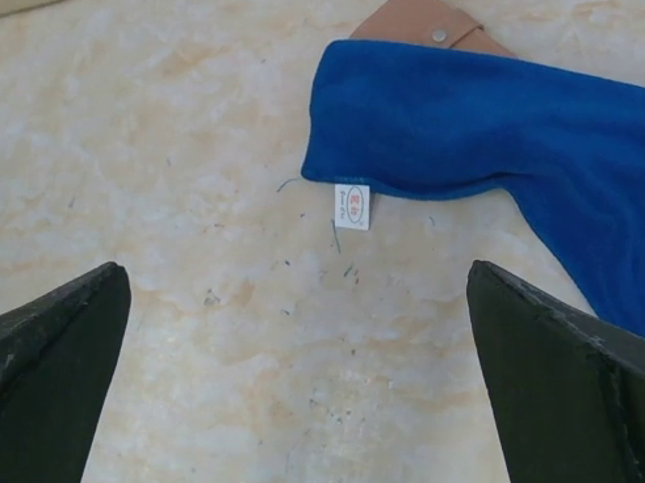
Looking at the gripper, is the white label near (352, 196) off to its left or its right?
right
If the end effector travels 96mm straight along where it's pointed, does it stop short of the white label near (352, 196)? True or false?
true
